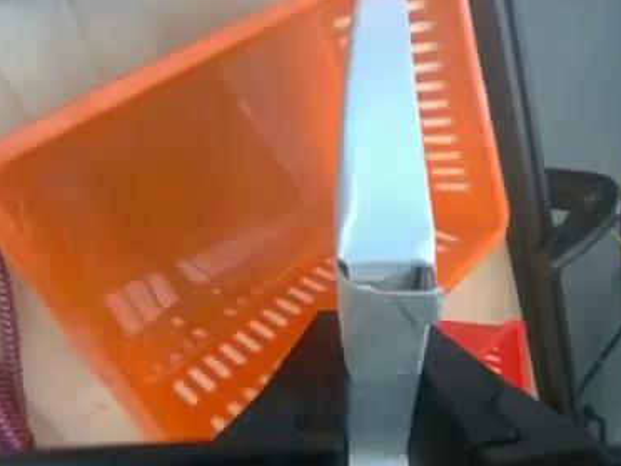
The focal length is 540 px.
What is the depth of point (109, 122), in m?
0.163
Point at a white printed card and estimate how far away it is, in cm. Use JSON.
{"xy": [383, 161], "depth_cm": 7.9}
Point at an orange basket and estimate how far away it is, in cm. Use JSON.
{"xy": [221, 244], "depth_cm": 19.8}
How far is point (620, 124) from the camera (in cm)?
222.5
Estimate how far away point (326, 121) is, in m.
0.217
